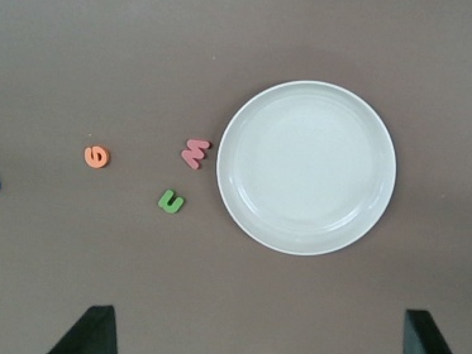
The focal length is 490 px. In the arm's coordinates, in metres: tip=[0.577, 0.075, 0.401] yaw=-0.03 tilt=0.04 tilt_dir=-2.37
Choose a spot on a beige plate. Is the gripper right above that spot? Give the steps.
Beige plate: at (306, 166)
Going straight down, the gripper lands at: (293, 144)
Offset right in the image: about 0.015 m
Offset up in the image: about -0.026 m
Image right, in the arm's axes = (cos(yaw), sin(yaw)) = (cos(-0.03), sin(-0.03)) = (1.000, -0.030)
Image up, in the arm's axes = (-sin(yaw), cos(yaw)) = (0.030, 1.000)
Move = offset right * image right + offset up * image up = 0.015 * (1.000, -0.030) + (-0.026) * (0.030, 1.000) = (0.014, -0.026) m
Goal = tip + move = (0.577, 0.075) + (0.014, -0.026) = (0.591, 0.049) m
Distance to move = sqrt(0.014^2 + (-0.026)^2) = 0.030 m
Lined up (within 0.02 m)? 0.030 >= 0.02, so no
